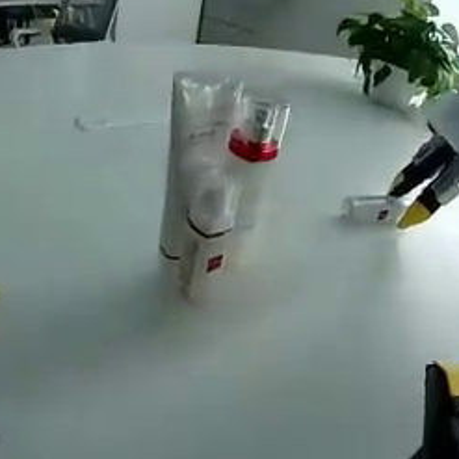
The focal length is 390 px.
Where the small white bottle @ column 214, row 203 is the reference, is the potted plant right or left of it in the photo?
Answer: right
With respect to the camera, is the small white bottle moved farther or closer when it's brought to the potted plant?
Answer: farther
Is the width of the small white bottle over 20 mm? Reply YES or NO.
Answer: YES
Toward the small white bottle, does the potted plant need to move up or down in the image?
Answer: down
